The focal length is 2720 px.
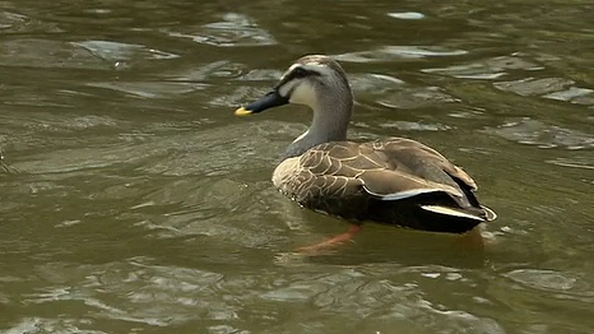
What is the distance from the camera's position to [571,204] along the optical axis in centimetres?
1490

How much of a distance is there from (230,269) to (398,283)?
807mm

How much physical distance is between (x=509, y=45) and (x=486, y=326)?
11.0 metres

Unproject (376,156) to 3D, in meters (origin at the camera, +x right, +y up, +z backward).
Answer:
(0.42, 0.06, -14.28)

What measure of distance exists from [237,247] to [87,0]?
1168 centimetres

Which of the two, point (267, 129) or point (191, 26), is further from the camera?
point (191, 26)

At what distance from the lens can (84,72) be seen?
20.9m

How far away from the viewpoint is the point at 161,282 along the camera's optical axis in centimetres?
1230

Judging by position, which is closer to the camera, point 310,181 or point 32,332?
point 32,332

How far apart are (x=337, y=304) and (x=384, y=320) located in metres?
0.34

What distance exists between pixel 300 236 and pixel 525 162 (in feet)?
9.94

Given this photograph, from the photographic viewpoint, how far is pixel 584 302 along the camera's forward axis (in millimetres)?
12166

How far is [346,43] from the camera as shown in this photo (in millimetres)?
22523

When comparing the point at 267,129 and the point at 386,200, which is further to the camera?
the point at 267,129

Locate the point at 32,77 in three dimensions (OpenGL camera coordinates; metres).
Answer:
(-1.98, 0.67, -20.32)

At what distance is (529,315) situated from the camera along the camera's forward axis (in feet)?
38.8

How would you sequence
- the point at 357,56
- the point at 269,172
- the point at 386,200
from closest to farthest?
1. the point at 386,200
2. the point at 269,172
3. the point at 357,56

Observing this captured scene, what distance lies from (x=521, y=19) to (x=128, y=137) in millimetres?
7431

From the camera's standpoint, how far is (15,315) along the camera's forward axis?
11.5m

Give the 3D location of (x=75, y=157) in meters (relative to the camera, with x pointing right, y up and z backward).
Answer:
(-1.33, 0.06, -16.30)

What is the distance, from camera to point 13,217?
560 inches

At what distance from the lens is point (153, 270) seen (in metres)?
12.6

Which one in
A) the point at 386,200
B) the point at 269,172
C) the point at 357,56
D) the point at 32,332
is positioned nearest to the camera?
the point at 32,332
